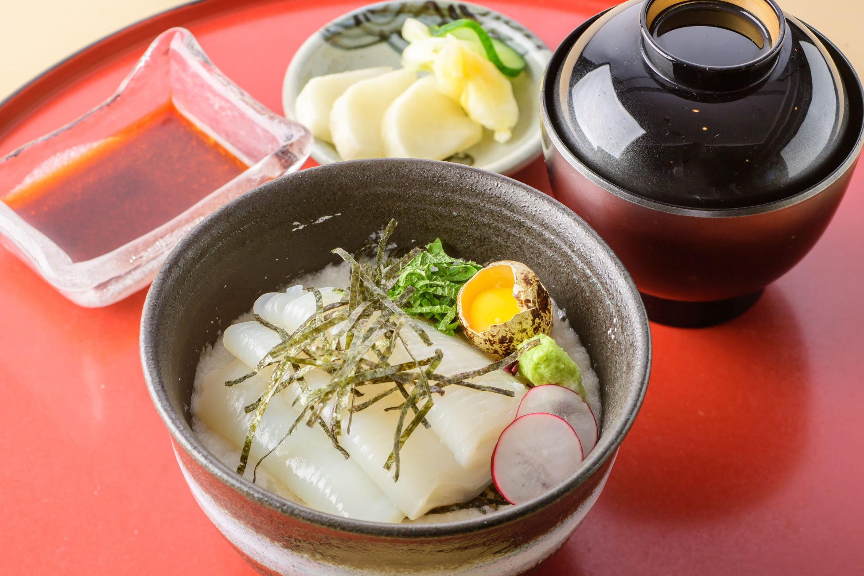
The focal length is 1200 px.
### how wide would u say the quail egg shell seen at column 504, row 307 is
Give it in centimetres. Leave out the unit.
2.4

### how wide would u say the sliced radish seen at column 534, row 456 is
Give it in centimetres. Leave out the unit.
2.5

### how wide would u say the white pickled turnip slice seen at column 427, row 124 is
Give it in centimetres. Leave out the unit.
3.1

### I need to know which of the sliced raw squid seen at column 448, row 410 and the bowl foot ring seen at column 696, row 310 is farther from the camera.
bowl foot ring

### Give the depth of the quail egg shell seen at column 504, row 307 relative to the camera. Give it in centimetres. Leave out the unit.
35.0

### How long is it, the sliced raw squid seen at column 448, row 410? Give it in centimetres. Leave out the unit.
8.0

